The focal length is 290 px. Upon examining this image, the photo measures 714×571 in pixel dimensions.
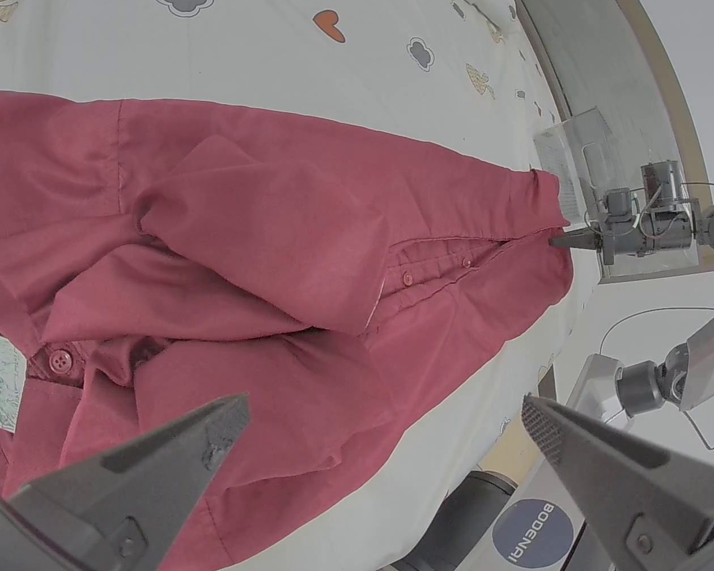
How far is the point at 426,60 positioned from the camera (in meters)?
0.313

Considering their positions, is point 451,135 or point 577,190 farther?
point 577,190

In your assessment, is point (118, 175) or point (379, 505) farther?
point (379, 505)

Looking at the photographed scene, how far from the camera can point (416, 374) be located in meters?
0.228

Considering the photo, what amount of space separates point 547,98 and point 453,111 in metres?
0.637

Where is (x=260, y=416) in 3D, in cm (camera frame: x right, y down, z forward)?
(-4.3, 5.9, 12.6)

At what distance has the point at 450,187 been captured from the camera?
281 millimetres

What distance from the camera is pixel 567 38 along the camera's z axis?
610mm

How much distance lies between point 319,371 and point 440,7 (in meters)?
0.574

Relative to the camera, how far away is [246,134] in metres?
0.166

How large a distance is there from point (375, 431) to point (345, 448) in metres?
0.026

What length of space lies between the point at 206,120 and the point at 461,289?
0.262m

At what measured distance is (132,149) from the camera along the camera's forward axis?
5.21 inches

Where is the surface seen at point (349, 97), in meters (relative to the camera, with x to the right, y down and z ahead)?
(-0.009, -0.170, 0.236)

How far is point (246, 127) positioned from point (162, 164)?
56 mm

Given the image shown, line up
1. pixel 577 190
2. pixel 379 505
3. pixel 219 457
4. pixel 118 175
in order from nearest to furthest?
1. pixel 219 457
2. pixel 118 175
3. pixel 379 505
4. pixel 577 190

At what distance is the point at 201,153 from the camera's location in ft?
0.469

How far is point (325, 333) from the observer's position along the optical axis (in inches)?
6.57

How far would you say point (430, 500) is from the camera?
26.4 cm

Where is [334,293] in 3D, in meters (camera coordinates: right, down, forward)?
(-0.010, 0.004, 0.135)

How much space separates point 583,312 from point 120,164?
87.8 centimetres

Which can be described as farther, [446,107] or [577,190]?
[577,190]

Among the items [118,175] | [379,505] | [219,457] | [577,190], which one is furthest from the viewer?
[577,190]
